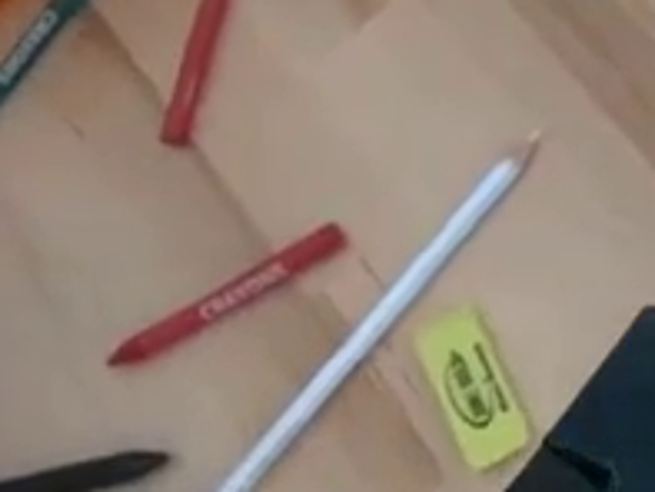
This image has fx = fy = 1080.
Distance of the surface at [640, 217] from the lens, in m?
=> 0.323 m.
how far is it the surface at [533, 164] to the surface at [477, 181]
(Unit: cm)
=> 1.9 cm.
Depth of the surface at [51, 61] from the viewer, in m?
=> 0.429 m.
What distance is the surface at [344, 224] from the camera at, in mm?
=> 365 mm.
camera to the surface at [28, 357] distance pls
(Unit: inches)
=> 15.9 in.
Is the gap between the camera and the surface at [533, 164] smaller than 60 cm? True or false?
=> True.
